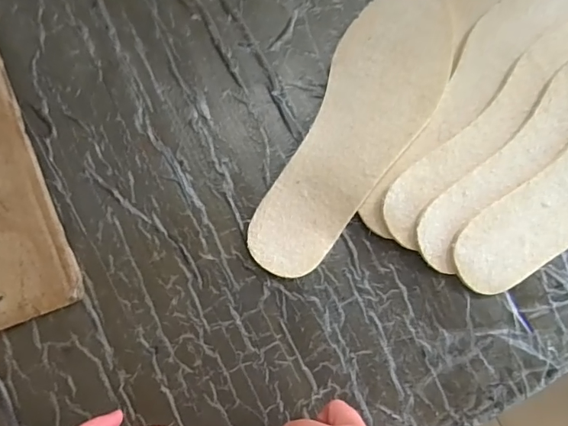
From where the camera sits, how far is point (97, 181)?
362mm

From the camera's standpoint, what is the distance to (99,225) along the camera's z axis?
35.6cm

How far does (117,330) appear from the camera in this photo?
13.59 inches

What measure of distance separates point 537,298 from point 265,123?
0.267 metres

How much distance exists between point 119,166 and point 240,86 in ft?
0.386

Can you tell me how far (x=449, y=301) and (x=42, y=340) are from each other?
1.036 feet

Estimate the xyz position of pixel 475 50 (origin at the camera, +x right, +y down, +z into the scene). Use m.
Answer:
(0.162, -0.138, 0.383)

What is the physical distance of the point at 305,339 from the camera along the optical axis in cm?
35.2

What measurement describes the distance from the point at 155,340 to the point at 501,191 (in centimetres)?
29.8

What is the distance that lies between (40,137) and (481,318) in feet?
1.243

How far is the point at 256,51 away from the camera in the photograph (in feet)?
1.270

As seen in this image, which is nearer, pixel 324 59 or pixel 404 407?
pixel 404 407

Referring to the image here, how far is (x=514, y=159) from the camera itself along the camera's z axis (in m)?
0.367

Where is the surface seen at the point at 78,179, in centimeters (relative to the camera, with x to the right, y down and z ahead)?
(-16.1, -2.6, 36.1)

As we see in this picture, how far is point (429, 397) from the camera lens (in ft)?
1.138

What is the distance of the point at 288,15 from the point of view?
0.394 metres

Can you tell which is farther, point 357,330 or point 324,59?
point 324,59

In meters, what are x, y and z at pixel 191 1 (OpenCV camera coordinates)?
(-0.078, -0.178, 0.391)

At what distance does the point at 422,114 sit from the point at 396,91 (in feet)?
0.095

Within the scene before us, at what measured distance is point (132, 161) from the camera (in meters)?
0.367
